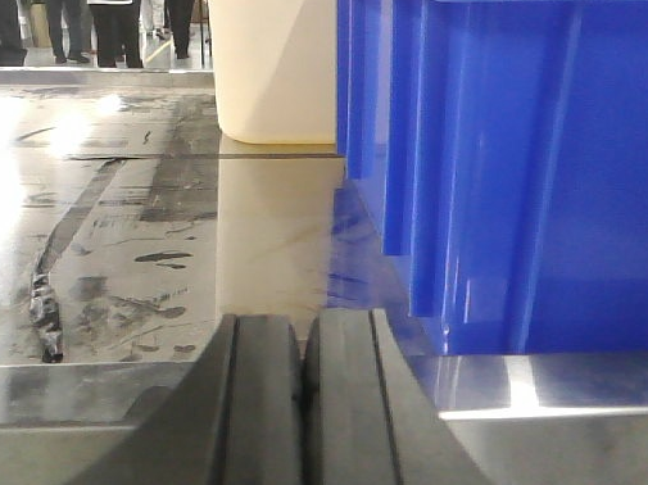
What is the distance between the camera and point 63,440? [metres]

0.215 metres.

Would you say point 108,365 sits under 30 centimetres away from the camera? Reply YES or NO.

YES

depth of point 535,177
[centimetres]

Looks like 23.9 centimetres.

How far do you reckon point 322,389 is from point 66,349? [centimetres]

Around 22.2 centimetres.

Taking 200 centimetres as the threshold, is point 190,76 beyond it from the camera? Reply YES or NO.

NO

